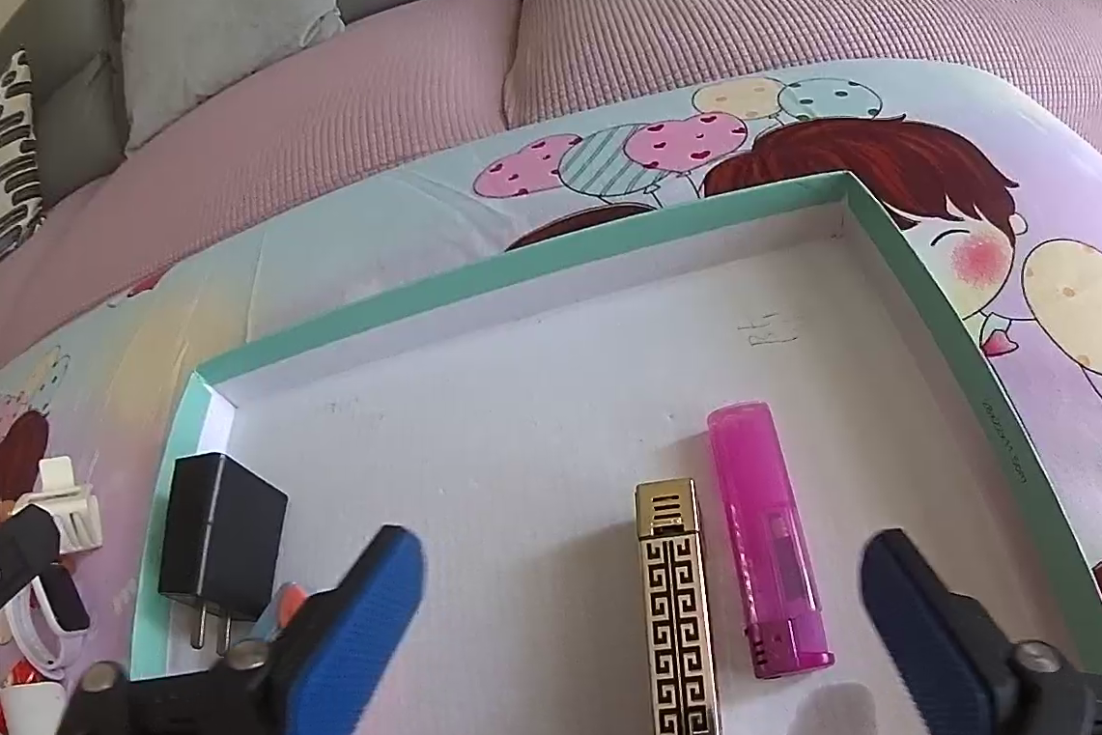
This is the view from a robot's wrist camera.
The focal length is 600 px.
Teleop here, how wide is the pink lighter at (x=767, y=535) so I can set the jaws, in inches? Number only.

0.8

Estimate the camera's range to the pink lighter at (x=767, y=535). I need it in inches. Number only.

6.0

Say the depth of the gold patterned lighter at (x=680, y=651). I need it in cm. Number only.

12.8

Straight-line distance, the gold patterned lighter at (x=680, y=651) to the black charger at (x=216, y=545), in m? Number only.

0.150

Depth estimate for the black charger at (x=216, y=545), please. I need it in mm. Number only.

153

